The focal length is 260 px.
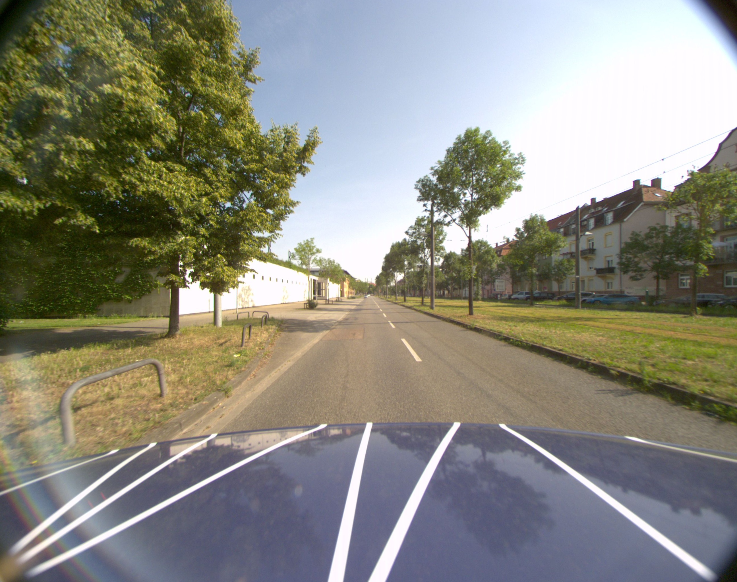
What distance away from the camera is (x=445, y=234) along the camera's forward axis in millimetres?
24746

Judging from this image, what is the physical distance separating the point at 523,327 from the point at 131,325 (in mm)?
18393

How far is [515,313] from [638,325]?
20.4 feet

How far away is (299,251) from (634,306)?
32.3m

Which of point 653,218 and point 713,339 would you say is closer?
point 713,339

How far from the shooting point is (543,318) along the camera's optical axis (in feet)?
45.4

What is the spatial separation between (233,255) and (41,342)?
7.59m

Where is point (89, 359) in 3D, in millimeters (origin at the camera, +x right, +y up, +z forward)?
(-6979, -1616, 6430)

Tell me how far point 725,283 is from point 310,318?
43.0 metres

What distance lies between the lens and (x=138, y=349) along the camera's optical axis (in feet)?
24.3

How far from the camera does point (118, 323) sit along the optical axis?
14.0 m

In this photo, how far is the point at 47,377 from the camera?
4.85 metres

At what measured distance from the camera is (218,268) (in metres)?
7.35

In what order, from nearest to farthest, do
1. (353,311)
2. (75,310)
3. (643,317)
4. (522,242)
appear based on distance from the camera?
1. (643,317)
2. (75,310)
3. (353,311)
4. (522,242)

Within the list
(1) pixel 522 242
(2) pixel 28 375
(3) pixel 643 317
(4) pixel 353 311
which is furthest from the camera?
(1) pixel 522 242

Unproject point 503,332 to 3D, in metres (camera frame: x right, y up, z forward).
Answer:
(4.46, -1.28, 8.65)

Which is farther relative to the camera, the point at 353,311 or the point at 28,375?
the point at 353,311

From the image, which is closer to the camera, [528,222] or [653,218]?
[528,222]

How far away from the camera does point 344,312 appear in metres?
23.5

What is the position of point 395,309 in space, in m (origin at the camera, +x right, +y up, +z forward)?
(2.46, -1.46, 24.54)

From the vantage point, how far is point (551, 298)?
41.1 meters

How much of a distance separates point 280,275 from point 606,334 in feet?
116

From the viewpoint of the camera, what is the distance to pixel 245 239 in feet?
26.0
